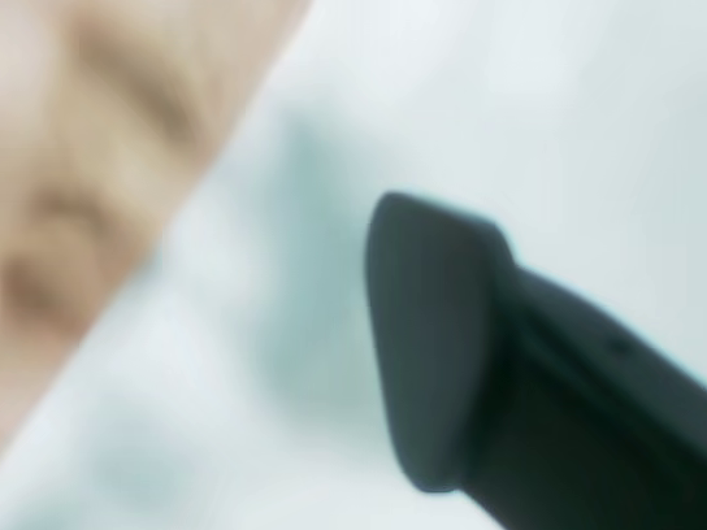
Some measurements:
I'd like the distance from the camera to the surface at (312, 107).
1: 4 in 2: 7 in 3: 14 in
2: 7 in
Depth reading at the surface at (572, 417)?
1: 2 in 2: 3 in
2: 3 in
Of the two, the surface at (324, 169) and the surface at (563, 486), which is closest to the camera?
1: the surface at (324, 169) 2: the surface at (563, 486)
2: the surface at (563, 486)
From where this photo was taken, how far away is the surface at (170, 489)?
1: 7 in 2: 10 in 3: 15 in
1: 7 in
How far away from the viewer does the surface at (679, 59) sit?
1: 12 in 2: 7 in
2: 7 in
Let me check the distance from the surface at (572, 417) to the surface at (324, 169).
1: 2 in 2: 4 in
2: 4 in
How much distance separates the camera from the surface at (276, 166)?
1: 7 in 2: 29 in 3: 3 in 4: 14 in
1: 7 in
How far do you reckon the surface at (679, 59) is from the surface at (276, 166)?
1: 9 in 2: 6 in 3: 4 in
3: 4 in
